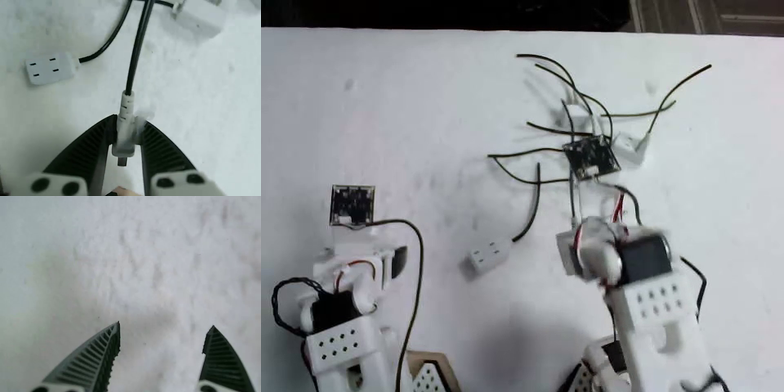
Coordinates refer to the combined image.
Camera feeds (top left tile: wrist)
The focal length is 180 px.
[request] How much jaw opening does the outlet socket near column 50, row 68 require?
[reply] 3.2 cm.
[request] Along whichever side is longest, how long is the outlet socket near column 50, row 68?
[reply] 5.9 cm.
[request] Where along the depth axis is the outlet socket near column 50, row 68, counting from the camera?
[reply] 21.2 cm.
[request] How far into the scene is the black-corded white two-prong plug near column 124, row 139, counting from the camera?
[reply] 12.7 cm.
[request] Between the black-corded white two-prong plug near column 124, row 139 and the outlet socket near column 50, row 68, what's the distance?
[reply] 13.8 cm.
